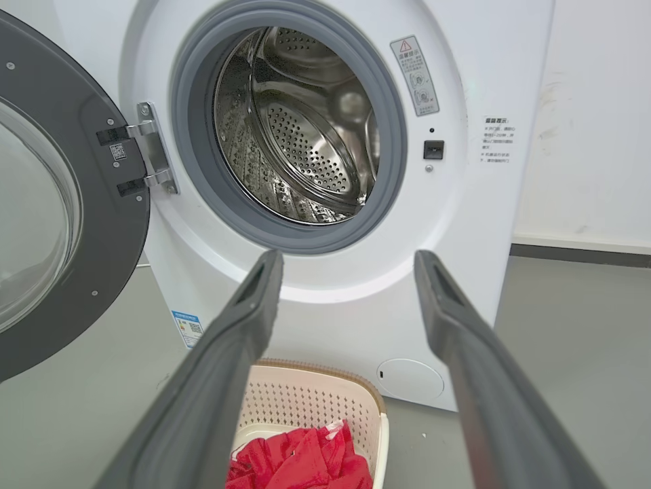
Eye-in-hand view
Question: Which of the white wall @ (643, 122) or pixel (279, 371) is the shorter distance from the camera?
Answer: Pixel (279, 371)

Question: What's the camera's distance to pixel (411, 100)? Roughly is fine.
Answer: About 369 mm

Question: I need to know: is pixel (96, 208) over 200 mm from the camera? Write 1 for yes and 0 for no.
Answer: 1

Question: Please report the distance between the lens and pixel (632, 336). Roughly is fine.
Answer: About 702 mm

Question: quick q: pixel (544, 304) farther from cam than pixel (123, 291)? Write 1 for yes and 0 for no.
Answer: 0

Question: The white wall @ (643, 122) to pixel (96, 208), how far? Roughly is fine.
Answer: About 1120 mm

